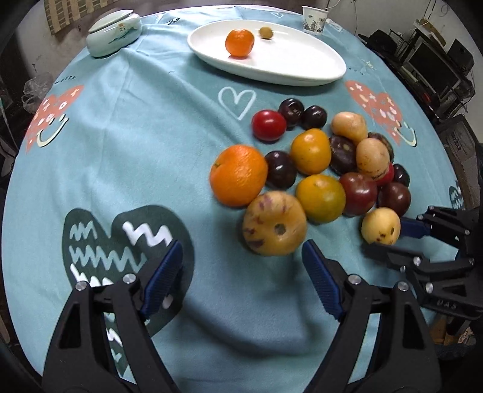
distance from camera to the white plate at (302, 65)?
around 23.3 cm

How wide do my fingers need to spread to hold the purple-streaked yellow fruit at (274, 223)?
around 4.4 cm

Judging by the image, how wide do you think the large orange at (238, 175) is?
around 3.8 cm

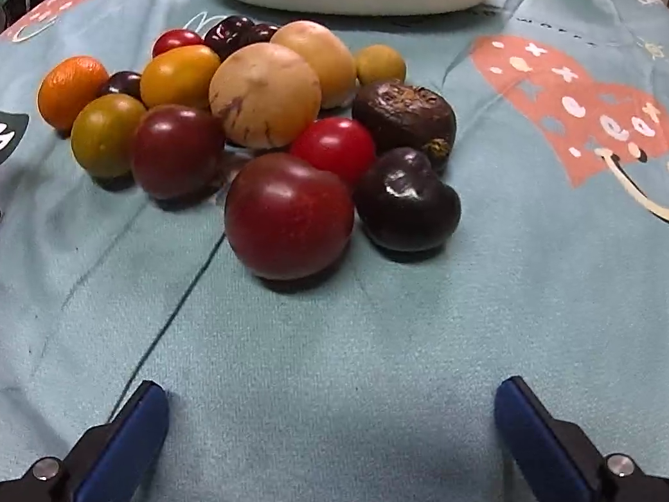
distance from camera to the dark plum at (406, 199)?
around 12.0 cm

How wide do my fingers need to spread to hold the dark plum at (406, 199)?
around 3.1 cm

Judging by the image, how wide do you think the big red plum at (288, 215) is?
around 3.9 cm

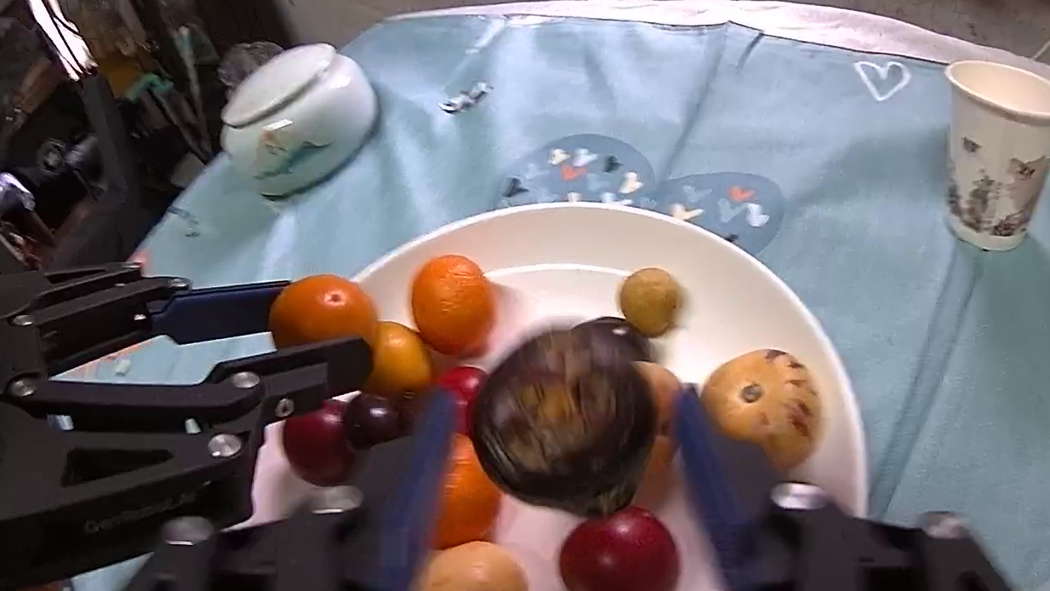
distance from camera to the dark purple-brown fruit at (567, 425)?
around 10.1 cm

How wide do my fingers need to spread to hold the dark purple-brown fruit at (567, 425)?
around 4.2 cm

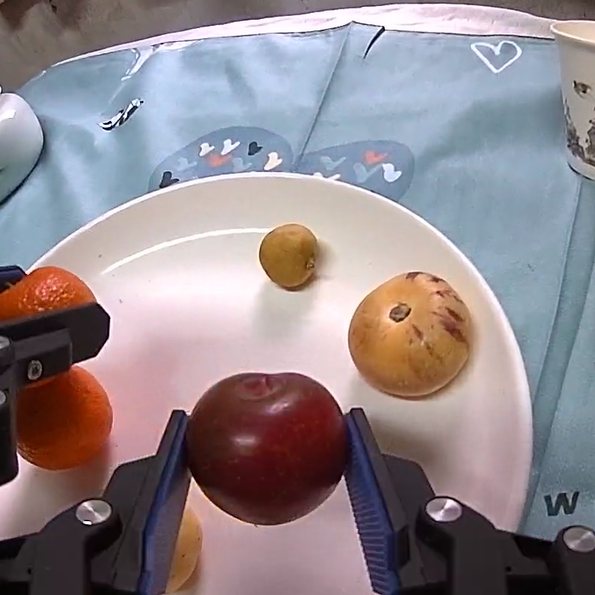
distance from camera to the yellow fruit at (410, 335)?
around 15.2 cm

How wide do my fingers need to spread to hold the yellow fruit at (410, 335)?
around 4.4 cm

